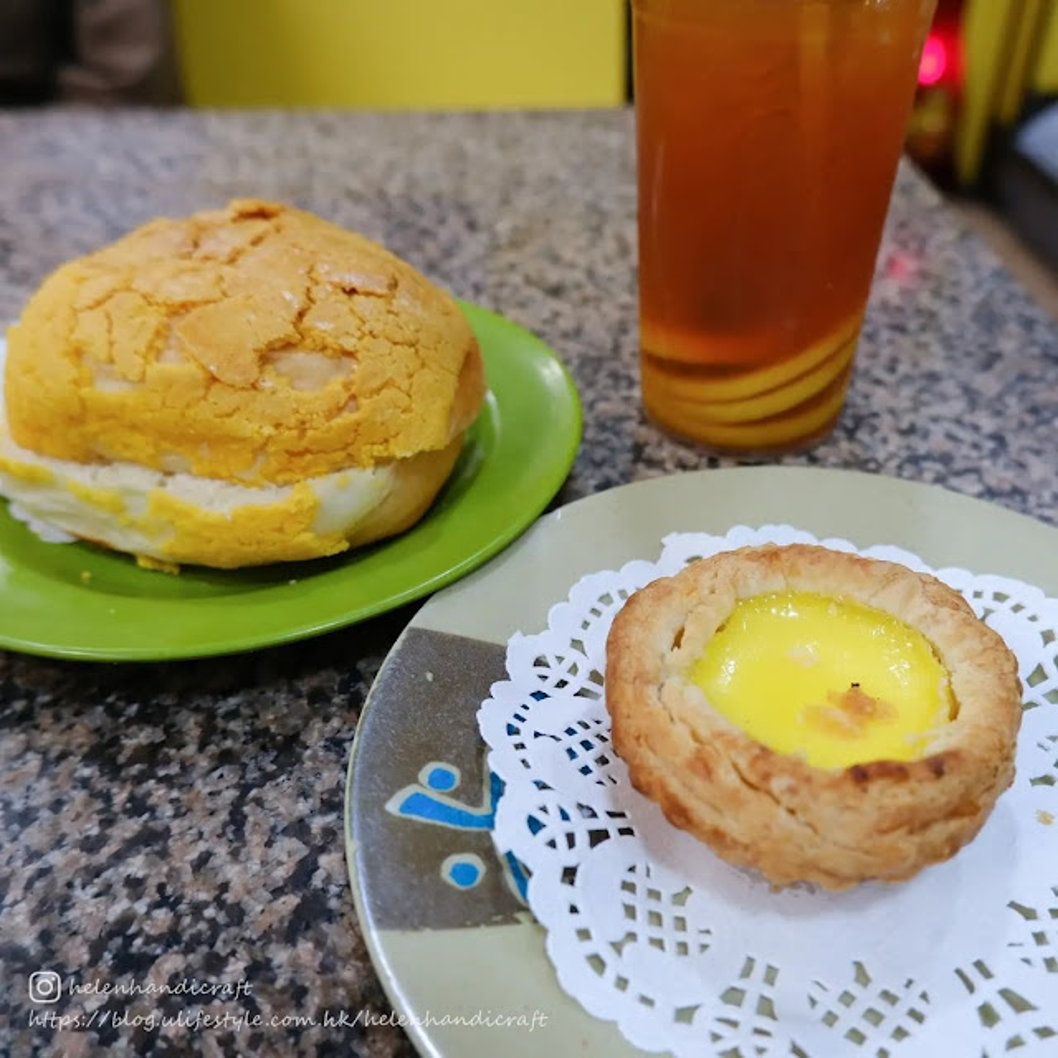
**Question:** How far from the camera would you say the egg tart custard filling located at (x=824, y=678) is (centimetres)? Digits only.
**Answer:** 27.1

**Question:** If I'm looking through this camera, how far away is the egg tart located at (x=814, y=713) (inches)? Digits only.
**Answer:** 10.4

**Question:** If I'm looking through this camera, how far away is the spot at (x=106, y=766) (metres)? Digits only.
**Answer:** 0.296

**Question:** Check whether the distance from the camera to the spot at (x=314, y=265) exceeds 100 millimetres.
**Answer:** yes

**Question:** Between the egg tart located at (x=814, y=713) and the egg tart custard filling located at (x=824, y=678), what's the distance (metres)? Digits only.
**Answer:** 0.009

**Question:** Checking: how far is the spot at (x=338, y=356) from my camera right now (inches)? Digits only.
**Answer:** 12.7

